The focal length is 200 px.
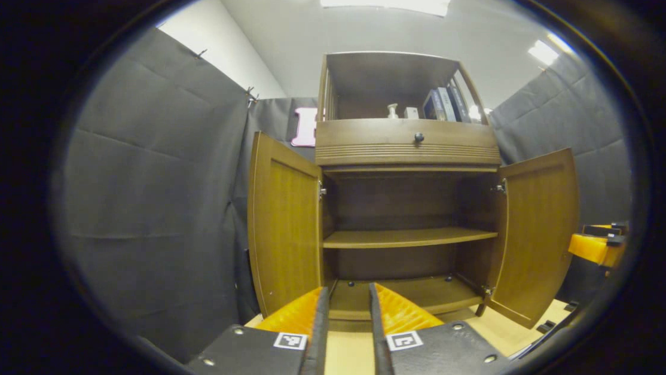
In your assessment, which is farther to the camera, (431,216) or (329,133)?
(431,216)

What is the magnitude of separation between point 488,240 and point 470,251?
158 millimetres

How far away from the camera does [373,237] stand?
0.591m

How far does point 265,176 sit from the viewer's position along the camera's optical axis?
29.0 centimetres

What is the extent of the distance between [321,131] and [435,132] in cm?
34.6

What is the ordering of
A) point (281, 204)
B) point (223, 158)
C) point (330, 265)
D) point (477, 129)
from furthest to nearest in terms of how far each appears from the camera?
point (223, 158)
point (330, 265)
point (477, 129)
point (281, 204)

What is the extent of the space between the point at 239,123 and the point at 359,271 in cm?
125.6

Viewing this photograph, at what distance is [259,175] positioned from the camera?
0.274 m

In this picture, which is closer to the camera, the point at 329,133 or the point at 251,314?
the point at 329,133

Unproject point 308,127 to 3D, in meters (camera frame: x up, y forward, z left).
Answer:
(0.454, 1.217, 0.166)

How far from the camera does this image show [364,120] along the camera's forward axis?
0.542 m

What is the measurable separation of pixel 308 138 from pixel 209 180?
26.46 inches

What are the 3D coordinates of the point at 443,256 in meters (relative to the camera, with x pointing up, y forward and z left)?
(-0.388, 0.770, -0.542)

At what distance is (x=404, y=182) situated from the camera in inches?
32.45

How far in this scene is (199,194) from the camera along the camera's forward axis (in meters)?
0.782

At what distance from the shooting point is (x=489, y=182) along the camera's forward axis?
0.498 m

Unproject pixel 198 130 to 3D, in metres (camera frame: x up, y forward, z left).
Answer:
(0.353, 0.803, 0.729)

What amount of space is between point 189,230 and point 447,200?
48.03 inches

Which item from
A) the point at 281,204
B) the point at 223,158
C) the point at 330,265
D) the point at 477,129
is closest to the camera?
the point at 281,204

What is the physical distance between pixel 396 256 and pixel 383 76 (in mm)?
1015

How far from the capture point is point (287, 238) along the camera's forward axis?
0.353 meters

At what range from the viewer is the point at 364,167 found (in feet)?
1.701

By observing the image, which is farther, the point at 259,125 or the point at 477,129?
the point at 259,125
